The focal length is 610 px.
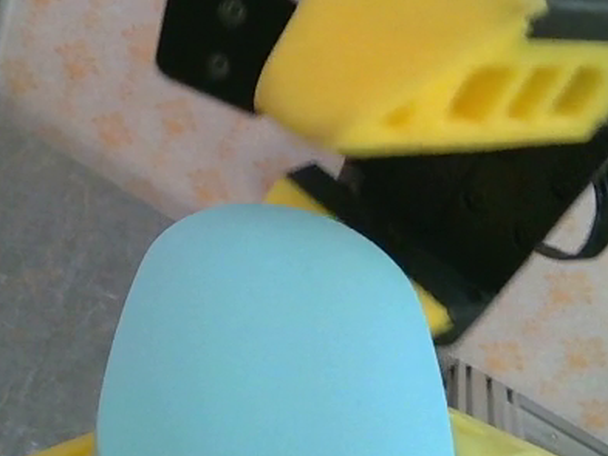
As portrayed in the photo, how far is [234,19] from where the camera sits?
18.0 cm

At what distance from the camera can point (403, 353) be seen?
0.252ft

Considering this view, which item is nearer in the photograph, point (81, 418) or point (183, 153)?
point (81, 418)

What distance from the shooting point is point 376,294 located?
0.271 ft

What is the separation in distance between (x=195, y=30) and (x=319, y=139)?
11.4 centimetres

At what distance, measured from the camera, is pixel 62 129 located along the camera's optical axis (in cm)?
77.3

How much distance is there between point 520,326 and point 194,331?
29.43 inches

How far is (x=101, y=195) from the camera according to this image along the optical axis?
0.701m

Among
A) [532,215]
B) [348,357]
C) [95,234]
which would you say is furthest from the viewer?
[95,234]

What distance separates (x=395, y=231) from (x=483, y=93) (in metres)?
0.078

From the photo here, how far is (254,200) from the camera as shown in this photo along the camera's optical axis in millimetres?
760

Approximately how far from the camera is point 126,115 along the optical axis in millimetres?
746

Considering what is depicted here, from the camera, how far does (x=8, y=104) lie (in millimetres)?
774

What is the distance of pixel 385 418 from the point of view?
0.228 ft

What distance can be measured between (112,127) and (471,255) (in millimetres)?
671

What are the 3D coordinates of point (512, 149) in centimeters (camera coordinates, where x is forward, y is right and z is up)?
(15.4, 5.1, 2.0)

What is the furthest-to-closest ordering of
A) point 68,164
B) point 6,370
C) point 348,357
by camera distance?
point 68,164 → point 6,370 → point 348,357

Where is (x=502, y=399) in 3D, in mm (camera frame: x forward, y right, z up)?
(775, 243, -212)

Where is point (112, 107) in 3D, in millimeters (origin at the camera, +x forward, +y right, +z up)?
(744, -241, 151)

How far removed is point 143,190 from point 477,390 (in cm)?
49.0

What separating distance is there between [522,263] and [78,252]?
1.753 ft

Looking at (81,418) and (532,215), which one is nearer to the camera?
(532,215)
